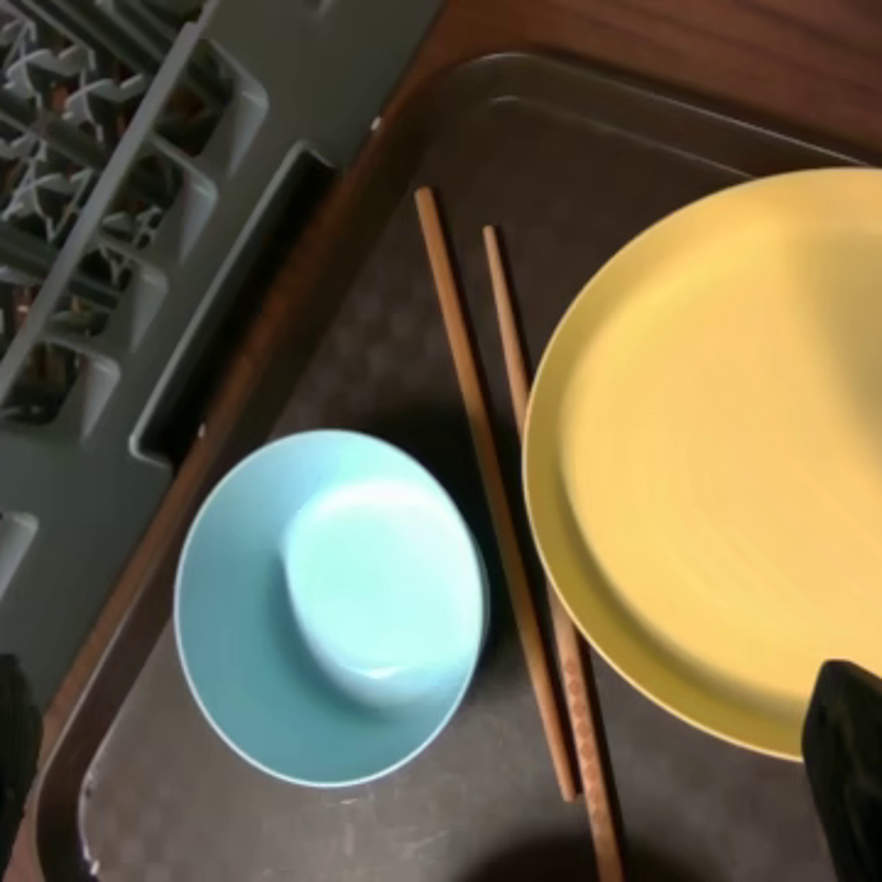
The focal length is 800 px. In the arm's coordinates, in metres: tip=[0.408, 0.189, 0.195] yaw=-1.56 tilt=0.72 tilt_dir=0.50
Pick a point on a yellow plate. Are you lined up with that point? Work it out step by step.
Yellow plate: pixel (863, 456)
Spot straight below the gripper: (629, 641)
Error right in the image ≈ 0.077 m
Error up in the image ≈ 0.061 m
Image right, in the arm's axes = (cos(yaw), sin(yaw)) = (cos(-1.56), sin(-1.56)) = (0.011, -1.000)
Image up, in the arm's axes = (-sin(yaw), cos(yaw)) = (1.000, 0.011)
Move = error right × image right + error up × image up = 0.077 × (0.011, -1.000) + 0.061 × (1.000, 0.011) = (0.062, -0.076) m
Goal = tip + move = (0.408, 0.189) + (0.062, -0.076) = (0.470, 0.113) m
Length of the move = √(0.062² + (-0.076)²) = 0.098 m
Lined up (within 0.02 m)? 0.098 ≥ 0.02, so no
